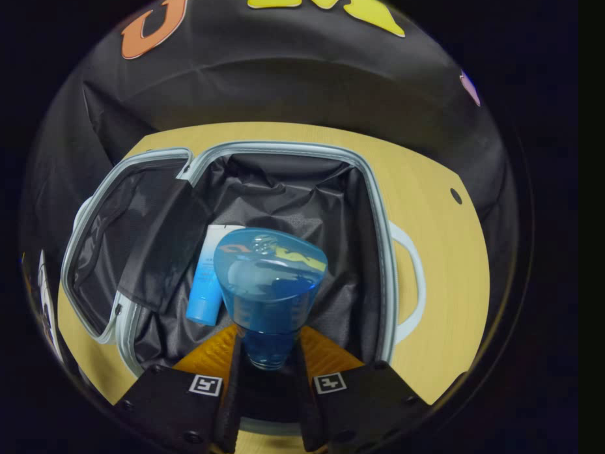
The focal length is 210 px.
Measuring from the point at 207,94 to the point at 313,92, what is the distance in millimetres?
278

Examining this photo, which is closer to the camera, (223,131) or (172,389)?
(172,389)

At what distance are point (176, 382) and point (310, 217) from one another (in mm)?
284

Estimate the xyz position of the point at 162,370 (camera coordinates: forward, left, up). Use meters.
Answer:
(0.057, 0.057, -0.071)

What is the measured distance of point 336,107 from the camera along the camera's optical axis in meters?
0.51

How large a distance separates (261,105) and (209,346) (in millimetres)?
626

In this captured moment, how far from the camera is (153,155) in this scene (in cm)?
33.2

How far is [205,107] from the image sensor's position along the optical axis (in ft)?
1.47

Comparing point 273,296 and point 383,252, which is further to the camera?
point 383,252

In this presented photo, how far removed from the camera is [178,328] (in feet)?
0.66

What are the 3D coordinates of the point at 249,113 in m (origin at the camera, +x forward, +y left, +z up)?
(0.522, 0.131, 0.376)

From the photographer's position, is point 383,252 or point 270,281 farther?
point 383,252

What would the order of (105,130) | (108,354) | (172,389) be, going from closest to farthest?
1. (172,389)
2. (108,354)
3. (105,130)

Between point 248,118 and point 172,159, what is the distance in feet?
1.02

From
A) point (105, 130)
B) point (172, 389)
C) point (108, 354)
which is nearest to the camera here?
point (172, 389)

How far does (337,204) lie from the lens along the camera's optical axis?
12.99 inches

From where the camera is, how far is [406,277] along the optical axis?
0.29 m

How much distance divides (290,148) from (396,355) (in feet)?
1.24

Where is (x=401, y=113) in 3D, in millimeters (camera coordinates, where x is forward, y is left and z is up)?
(478, -298, 365)

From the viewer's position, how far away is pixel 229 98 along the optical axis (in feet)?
1.48

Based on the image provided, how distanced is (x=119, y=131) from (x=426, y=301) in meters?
0.84

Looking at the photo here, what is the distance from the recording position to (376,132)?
1.831ft

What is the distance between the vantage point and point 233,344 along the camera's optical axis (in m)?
0.10
